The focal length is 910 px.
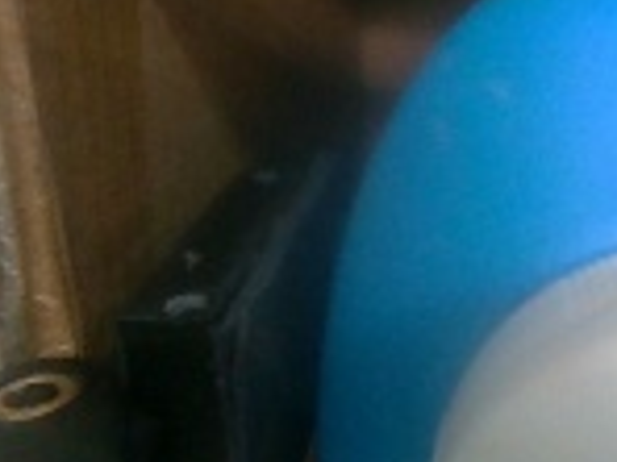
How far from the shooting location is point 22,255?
7.9cm

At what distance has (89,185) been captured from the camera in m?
0.07

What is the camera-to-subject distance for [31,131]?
7.8cm

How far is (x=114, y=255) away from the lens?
0.257 feet

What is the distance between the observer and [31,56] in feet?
0.25

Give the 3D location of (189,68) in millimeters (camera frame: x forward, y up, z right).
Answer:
(92, 16, -11)

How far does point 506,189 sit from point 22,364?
3.8 cm

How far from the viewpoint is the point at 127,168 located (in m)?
0.08

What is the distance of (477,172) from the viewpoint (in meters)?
0.07

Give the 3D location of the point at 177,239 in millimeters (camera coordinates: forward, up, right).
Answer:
(90, -1, -12)

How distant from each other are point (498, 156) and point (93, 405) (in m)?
0.03

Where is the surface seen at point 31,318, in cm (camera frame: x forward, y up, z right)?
(7.1, -0.6, -1.9)

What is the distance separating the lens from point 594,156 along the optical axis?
0.210ft

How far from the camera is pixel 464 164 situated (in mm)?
69

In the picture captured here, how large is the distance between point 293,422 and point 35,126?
3.3 cm
